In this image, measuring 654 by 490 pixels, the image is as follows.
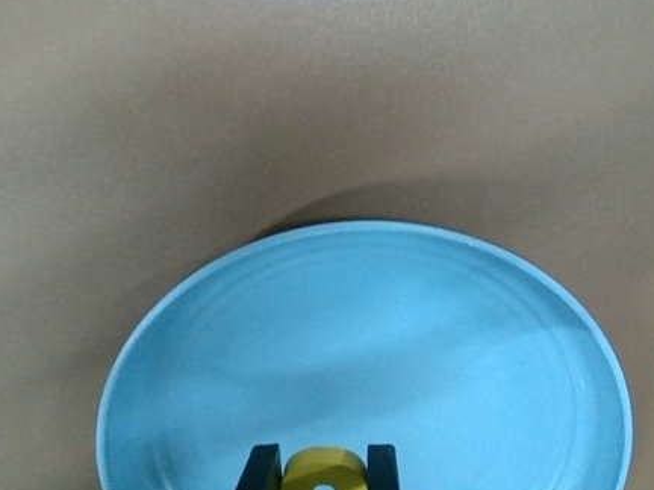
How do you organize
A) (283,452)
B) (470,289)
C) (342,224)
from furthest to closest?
(283,452) → (470,289) → (342,224)

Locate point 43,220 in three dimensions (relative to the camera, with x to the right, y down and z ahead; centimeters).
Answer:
(-10.0, -0.9, 21.2)

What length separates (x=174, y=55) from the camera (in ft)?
0.632

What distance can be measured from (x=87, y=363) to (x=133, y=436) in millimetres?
34

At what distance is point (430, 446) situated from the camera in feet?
0.773

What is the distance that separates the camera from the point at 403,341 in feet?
0.724

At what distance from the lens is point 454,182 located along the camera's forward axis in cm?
20.3

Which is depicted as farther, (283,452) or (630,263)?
(283,452)

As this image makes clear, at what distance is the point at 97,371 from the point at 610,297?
20.0 centimetres

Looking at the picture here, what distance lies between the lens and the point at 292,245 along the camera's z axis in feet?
0.653

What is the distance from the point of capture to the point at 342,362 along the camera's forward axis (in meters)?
0.224

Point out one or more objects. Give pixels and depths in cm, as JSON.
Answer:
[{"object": "small yellow letter", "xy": [323, 465], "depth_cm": 14.7}]

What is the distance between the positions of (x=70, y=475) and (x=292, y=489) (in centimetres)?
14.5

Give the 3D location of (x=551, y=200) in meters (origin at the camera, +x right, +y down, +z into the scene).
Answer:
(0.080, -0.016, 0.204)

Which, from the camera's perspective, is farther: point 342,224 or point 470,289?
point 470,289

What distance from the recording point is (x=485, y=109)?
19.5 cm

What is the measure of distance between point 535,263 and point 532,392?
0.171 feet

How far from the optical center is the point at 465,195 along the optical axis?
20.5cm
